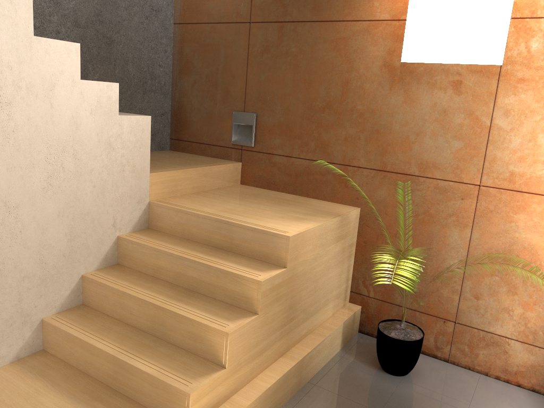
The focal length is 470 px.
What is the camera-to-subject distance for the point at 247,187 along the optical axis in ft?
12.3

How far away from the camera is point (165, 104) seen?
4.09 m

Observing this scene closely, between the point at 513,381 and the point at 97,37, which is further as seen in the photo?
the point at 97,37

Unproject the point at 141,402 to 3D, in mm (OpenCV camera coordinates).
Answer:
(-604, 915, 2173)

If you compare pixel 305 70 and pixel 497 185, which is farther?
pixel 305 70

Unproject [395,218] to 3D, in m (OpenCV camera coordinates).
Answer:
(0.84, 0.10, 3.21)

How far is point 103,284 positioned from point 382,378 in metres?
1.77

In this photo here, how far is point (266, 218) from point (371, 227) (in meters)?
0.88

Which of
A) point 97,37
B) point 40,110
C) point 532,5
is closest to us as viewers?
point 40,110

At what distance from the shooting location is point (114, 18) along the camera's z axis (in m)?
3.49

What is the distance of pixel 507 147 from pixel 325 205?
1201 millimetres

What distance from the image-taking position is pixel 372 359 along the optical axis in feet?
10.3

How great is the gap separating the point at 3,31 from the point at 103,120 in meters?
0.66

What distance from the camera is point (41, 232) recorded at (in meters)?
2.42

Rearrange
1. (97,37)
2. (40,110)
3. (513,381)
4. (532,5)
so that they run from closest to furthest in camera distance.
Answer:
(40,110) → (532,5) → (513,381) → (97,37)

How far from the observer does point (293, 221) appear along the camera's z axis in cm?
281

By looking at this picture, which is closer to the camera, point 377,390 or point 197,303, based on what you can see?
point 197,303

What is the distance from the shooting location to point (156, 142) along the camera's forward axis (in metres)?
4.08

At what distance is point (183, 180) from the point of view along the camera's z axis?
3.27 metres

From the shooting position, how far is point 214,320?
2.28 meters

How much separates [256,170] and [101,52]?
144cm

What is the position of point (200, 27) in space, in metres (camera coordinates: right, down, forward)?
(-0.59, -1.45, 3.86)

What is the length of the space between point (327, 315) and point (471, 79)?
68.7 inches
